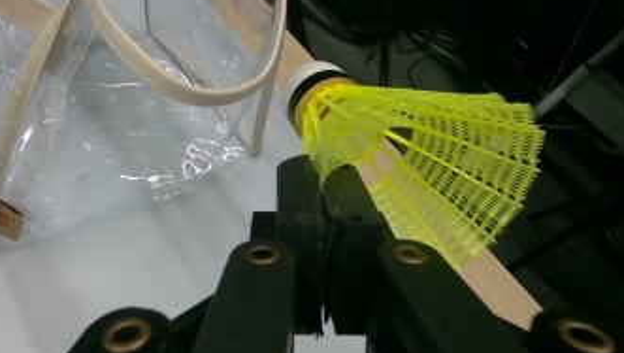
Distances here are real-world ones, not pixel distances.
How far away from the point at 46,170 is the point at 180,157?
0.366ft

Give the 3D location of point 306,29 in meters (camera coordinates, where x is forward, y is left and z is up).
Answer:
(1.567, 0.024, 0.567)

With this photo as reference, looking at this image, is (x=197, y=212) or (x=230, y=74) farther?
(x=230, y=74)

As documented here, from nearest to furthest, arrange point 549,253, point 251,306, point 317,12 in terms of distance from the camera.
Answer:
point 251,306 < point 549,253 < point 317,12

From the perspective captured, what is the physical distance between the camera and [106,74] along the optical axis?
1.300 ft

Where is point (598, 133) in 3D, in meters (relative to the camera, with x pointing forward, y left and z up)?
(1.571, -1.040, 0.160)

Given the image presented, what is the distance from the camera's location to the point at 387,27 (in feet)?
5.368

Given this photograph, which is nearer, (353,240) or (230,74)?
(353,240)

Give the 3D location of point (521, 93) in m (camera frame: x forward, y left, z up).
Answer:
(1.748, -0.858, 0.343)

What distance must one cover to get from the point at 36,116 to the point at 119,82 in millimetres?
181

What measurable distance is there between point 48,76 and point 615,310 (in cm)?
157.8

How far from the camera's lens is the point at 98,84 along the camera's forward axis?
0.389 meters

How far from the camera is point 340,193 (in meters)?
0.090

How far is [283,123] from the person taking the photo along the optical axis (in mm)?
440

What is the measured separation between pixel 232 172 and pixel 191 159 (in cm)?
4.1

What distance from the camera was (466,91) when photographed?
167.7cm

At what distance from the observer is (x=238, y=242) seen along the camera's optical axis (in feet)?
1.137

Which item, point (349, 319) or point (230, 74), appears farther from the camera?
point (230, 74)

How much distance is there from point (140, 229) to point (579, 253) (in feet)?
4.802

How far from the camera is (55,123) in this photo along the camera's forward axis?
35.0cm

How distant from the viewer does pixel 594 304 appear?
1293mm

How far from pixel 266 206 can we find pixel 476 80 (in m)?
1.596

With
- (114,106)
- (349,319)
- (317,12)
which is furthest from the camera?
(317,12)
